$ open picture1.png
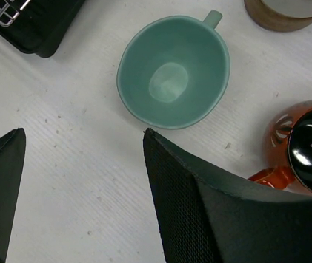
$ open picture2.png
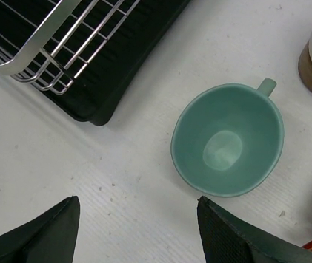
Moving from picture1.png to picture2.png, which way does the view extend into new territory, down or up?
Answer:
Up.
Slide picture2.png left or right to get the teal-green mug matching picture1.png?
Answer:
Left.
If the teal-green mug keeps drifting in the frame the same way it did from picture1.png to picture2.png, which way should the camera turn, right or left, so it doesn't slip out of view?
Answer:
Right.
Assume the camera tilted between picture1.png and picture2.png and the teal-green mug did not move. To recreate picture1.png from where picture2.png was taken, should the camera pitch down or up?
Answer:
Down.
